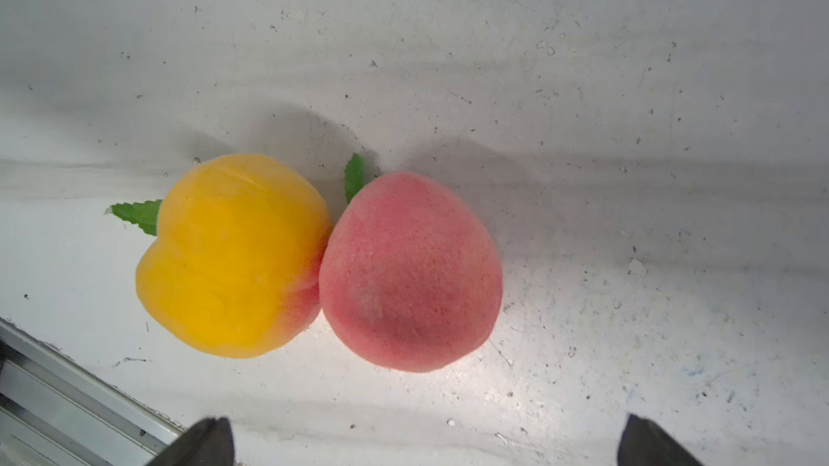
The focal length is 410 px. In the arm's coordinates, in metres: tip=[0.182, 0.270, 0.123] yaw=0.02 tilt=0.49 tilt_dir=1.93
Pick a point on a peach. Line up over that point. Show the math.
Peach: at (411, 267)
Spot straight below the gripper: (457, 359)
Error right in the picture ≈ -0.014 m
Error up in the picture ≈ 0.033 m
Picture right, in the arm's axes = (cos(yaw), sin(yaw)) = (cos(0.02), sin(0.02)) = (1.000, 0.020)
Picture up, in the arm's axes = (-sin(yaw), cos(yaw)) = (-0.020, 1.000)
Move = error right × picture right + error up × picture up = -0.014 × (1.000, 0.020) + 0.033 × (-0.020, 1.000) = (-0.015, 0.033) m
Goal = tip + move = (0.182, 0.270) + (-0.015, 0.033) = (0.167, 0.303) m
Length of the move = √((-0.015)² + 0.033²) = 0.036 m
Lined up to begin with (within 0.02 m)? 0.036 ≥ 0.02, so no
